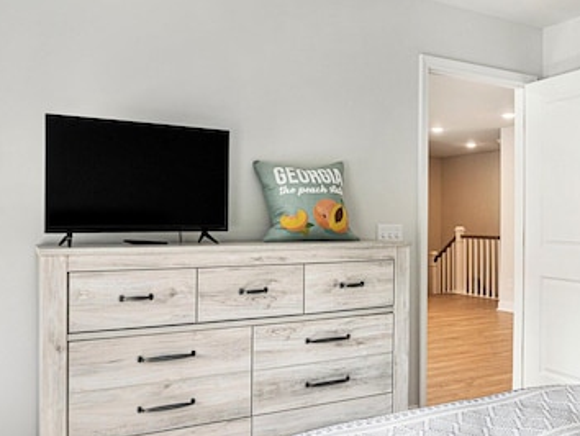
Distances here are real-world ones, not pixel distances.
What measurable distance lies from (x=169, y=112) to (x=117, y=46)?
0.35 metres

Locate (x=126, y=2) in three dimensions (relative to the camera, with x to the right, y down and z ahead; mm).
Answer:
(-713, -950, 2830)

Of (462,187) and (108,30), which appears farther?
(462,187)

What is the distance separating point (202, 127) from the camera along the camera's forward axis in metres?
2.98

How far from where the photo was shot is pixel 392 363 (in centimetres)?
277

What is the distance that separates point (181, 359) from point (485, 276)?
7.89m

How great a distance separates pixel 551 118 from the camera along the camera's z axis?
373cm

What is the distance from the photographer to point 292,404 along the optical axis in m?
2.55

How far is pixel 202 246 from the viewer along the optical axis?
7.96 ft

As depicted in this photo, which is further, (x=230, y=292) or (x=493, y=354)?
(x=493, y=354)

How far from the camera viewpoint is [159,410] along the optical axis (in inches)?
92.0

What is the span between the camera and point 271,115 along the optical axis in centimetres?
313

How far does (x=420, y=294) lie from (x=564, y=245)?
38.1 inches

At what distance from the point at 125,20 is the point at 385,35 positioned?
55.8 inches

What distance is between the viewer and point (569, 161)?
11.8ft

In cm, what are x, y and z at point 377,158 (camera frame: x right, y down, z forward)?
(49, -33, 340)

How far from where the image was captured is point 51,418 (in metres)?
2.18

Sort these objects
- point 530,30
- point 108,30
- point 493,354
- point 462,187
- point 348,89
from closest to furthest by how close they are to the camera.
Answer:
point 108,30 → point 348,89 → point 530,30 → point 493,354 → point 462,187

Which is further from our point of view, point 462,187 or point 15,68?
point 462,187

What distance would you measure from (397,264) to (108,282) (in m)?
1.27

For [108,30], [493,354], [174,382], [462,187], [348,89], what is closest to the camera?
[174,382]

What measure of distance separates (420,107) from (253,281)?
163 cm

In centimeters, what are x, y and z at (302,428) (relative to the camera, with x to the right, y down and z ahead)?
(5, 90, 257)
